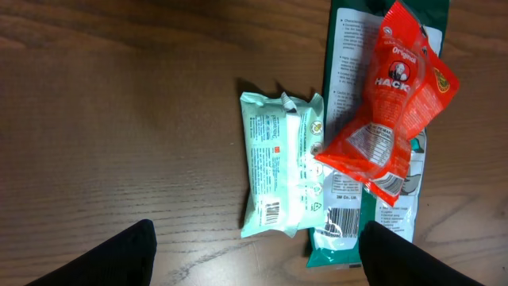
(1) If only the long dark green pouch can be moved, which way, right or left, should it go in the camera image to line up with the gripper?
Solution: Left
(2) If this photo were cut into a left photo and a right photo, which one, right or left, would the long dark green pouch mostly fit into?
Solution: Right
